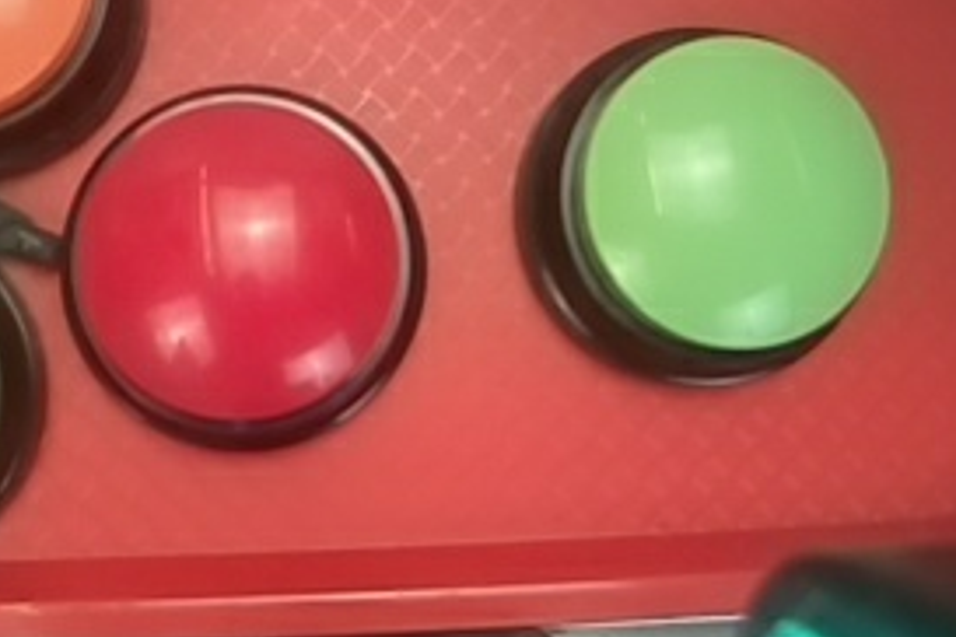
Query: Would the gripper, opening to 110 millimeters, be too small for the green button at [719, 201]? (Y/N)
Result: N.
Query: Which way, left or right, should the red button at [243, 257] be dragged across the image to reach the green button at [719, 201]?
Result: Right.
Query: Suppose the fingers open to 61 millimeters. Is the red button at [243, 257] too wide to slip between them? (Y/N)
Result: Y.
